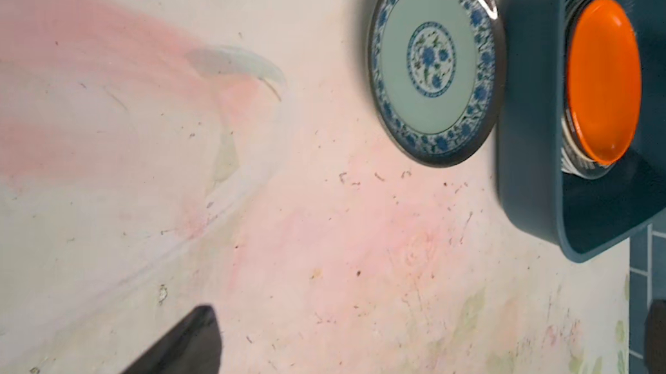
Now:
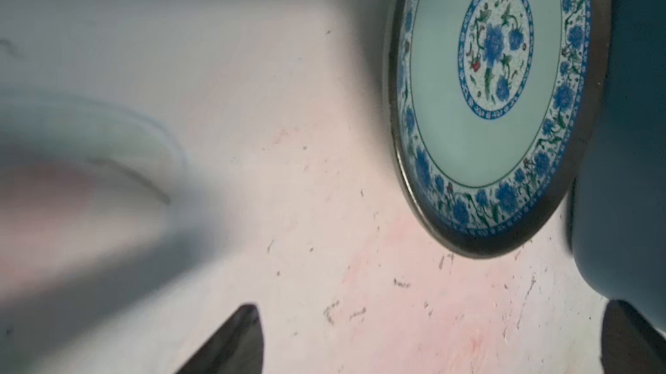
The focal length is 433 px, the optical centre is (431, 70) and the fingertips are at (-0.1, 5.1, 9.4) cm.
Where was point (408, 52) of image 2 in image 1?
[378, 53]
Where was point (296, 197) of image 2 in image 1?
[327, 113]
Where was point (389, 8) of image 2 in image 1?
[367, 30]
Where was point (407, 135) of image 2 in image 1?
[378, 92]
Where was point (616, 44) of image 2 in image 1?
[511, 64]
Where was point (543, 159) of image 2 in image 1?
[467, 127]
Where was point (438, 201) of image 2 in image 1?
[397, 130]
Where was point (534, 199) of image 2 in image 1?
[460, 147]
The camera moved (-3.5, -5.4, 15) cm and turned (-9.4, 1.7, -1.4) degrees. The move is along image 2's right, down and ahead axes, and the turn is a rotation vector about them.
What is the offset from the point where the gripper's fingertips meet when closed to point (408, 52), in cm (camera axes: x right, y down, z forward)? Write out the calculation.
Same point in image 1: (378, 53)
Lens distortion: small
Without the rotation = (378, 53) rotated by (9.4, -1.7, 1.4) degrees = (365, -21)
Shift in y = -21 − 52 = -73 px
Pixels from centre = -21 − 70 = -91 px
Depth = (focal length × move down − pixels from centre × move ahead) ÷ shift = (433 × (-5.4) − (-91) × 15) ÷ (-73) = (-2338.2 − (-1365)) ÷ (-73) = -973.2 ÷ (-73) = 13.3 cm
Right of the camera = (x − centre x) × depth ÷ focal length = (408 − 431) × 13.3 ÷ 433 = -0.7 cm
Down from the camera = (y − centre y) × depth ÷ focal length = (52 − 70) × 13.3 ÷ 433 = -0.6 cm
From the fingertips = (right, down, depth) − fingertips = (-0.7, -0.6, 13.3) − (-0.1, 5.1, 9.4) = (-0.6, -5.7, 3.9) cm
Would the fingertips close on that exact spot? no
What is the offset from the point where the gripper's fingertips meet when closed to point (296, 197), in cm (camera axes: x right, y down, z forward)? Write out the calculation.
Same point in image 1: (327, 113)
Lens distortion: small
Without the rotation = (327, 113) rotated by (9.4, -1.7, 1.4) degrees = (313, 39)
Shift in y = 39 − 197 = -158 px
Pixels from centre = 39 − 70 = -31 px
Depth = (focal length × move down − pixels from centre × move ahead) ÷ shift = (433 × (-5.4) − (-31) × 15) ÷ (-158) = (-2338.2 − (-465)) ÷ (-158) = -1873.2 ÷ (-158) = 11.9 cm
Right of the camera ≈ -3.7 cm
Down from the camera ≈ 3.2 cm
From the fingertips = (right, down, depth) − fingertips = (-3.7, 3.2, 11.9) − (-0.1, 5.1, 9.4) = (-3.6, -1.9, 2.5) cm
Would the fingertips close on that exact spot? no
